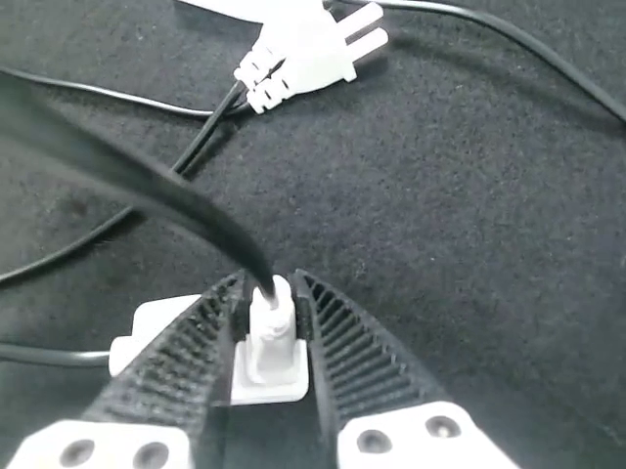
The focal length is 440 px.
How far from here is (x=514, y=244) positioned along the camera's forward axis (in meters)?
0.14

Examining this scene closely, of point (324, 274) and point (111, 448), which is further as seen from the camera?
point (324, 274)

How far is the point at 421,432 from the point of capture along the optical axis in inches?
3.00

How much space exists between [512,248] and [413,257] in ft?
0.10

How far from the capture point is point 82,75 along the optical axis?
172mm

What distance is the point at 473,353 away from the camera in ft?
0.45

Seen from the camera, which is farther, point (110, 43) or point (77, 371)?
point (110, 43)

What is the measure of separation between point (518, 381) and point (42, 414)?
0.15 metres

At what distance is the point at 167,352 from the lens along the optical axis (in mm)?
94

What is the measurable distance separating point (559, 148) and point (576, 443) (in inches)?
3.59

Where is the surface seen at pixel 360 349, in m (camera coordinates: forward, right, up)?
(0.098, 0.012, -0.027)

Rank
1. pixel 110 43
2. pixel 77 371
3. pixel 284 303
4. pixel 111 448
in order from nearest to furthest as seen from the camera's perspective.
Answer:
pixel 111 448 < pixel 284 303 < pixel 77 371 < pixel 110 43

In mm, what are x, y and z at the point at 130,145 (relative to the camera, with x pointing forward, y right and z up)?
(163, -65, 30)

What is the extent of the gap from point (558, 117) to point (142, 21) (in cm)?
15.8

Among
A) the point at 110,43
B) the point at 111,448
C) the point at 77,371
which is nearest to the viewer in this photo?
the point at 111,448

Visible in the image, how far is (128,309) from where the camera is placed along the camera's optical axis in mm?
148

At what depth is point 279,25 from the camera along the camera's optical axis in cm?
15.2

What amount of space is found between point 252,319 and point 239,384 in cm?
2.3

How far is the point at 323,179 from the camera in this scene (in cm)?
15.3

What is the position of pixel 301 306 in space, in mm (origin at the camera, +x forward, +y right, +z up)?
(118, -1, -21)

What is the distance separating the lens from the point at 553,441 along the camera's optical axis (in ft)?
0.42

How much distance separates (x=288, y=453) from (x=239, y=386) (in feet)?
0.09

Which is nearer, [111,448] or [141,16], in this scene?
[111,448]
